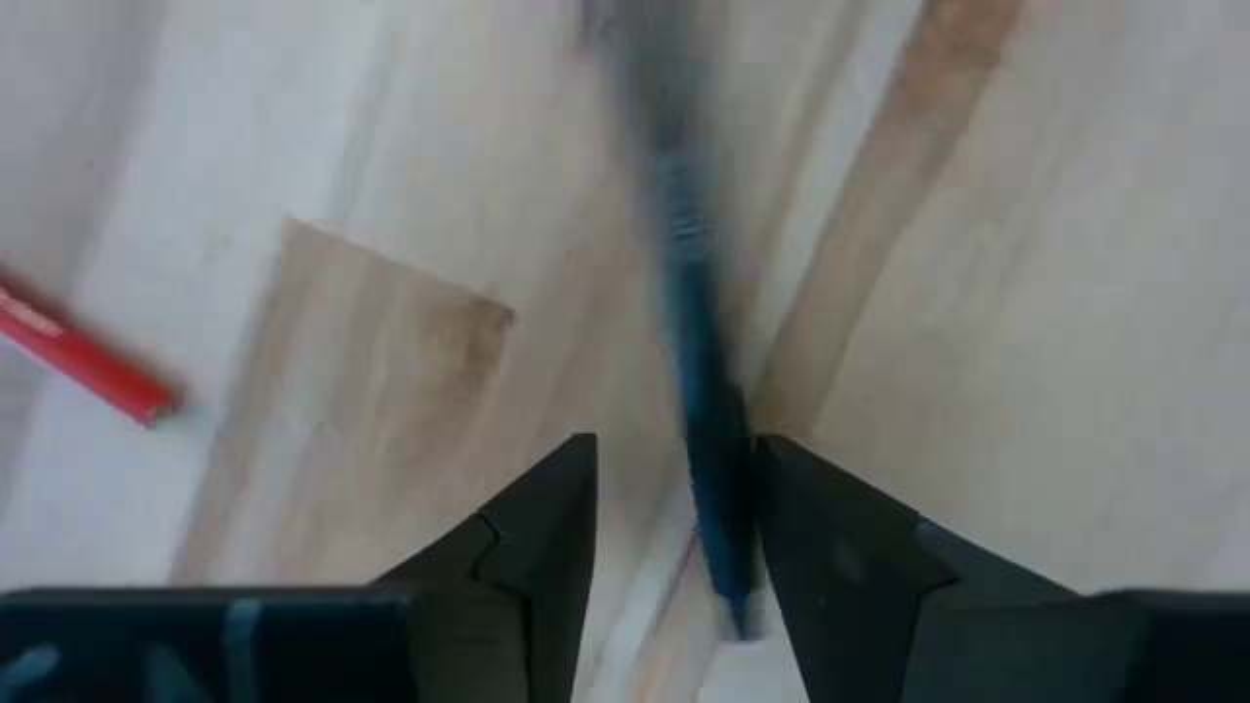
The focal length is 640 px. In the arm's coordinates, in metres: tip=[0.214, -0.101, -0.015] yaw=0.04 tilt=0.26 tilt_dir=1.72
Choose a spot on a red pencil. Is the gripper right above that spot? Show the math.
Red pencil: at (88, 360)
Spot straight below the gripper: (687, 467)
Offset right in the image ~ -0.104 m
Offset up in the image ~ 0.018 m
Image right, in the arm's axes = (cos(yaw), sin(yaw)) = (cos(0.04), sin(0.04)) = (0.999, 0.040)
Image up, in the arm's axes = (-sin(yaw), cos(yaw)) = (-0.040, 0.999)
Move = offset right * image right + offset up * image up = -0.104 * (0.999, 0.040) + 0.018 * (-0.040, 0.999) = (-0.105, 0.014) m
Target = tip + move = (0.214, -0.101) + (-0.105, 0.014) = (0.109, -0.087) m
Distance to move = sqrt((-0.105)**2 + 0.014**2) = 0.106 m
Lined up (within 0.02 m)? 0.106 >= 0.02, so no
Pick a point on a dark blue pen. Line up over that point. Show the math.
Dark blue pen: at (698, 422)
Spot straight below the gripper: (687, 467)
Offset right in the image ~ 0.001 m
Offset up in the image ~ 0.009 m
Image right, in the arm's axes = (cos(yaw), sin(yaw)) = (cos(0.04), sin(0.04)) = (0.999, 0.040)
Image up, in the arm's axes = (-sin(yaw), cos(yaw)) = (-0.040, 0.999)
Move = offset right * image right + offset up * image up = 0.001 * (0.999, 0.040) + 0.009 * (-0.040, 0.999) = (0.001, 0.009) m
Target = tip + move = (0.214, -0.101) + (0.001, 0.009) = (0.215, -0.092) m
Distance to move = sqrt(0.001**2 + 0.009**2) = 0.009 m
Lined up before moving (within 0.02 m)? 0.009 < 0.02, so yes
